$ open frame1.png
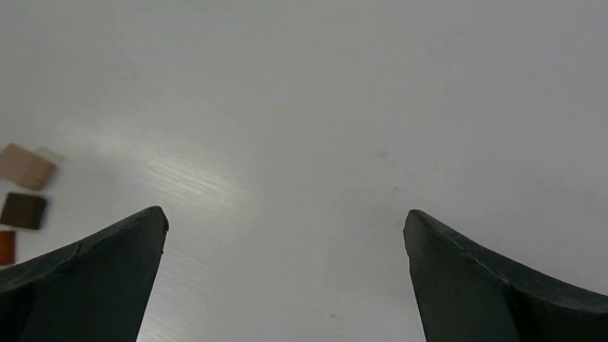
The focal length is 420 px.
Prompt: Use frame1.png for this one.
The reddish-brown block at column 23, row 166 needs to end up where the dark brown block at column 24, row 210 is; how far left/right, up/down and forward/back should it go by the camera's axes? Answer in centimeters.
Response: 0.3 cm to the right / 3.8 cm down / 0.1 cm back

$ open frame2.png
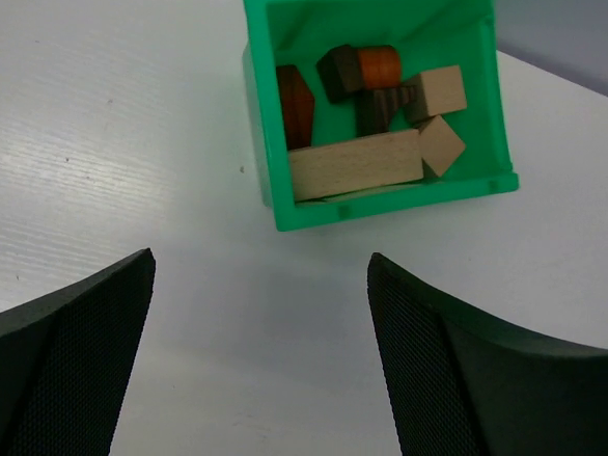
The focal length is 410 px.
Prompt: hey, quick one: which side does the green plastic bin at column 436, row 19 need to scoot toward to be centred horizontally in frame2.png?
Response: left

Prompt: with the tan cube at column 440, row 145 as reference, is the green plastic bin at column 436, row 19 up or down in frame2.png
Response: up

